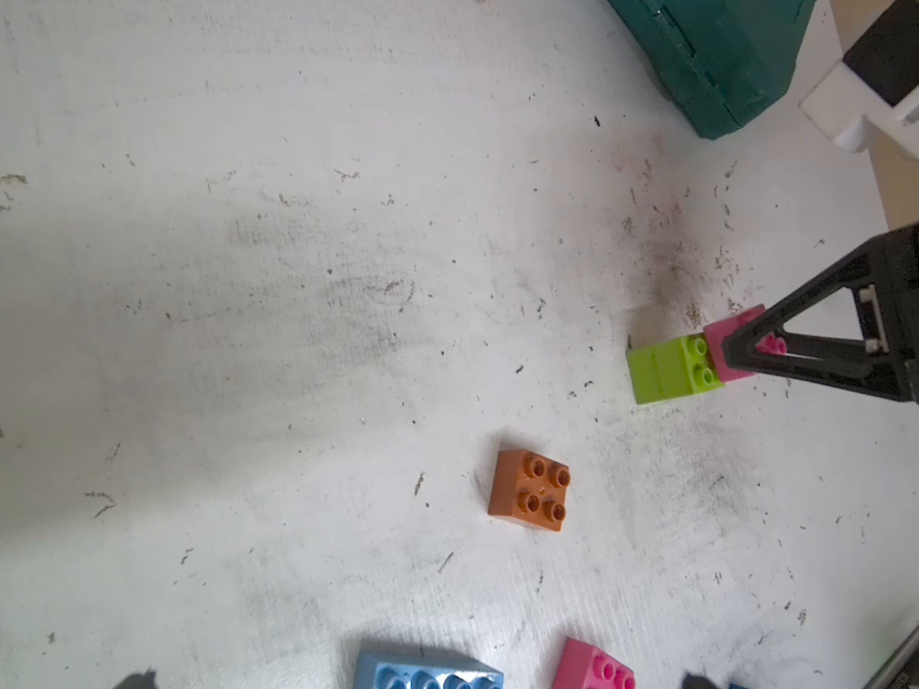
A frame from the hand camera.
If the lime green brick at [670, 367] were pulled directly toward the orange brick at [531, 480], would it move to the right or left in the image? left
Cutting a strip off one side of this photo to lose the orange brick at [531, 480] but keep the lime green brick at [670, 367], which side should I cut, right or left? left
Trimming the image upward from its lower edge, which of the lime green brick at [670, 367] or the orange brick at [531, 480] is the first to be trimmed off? the orange brick
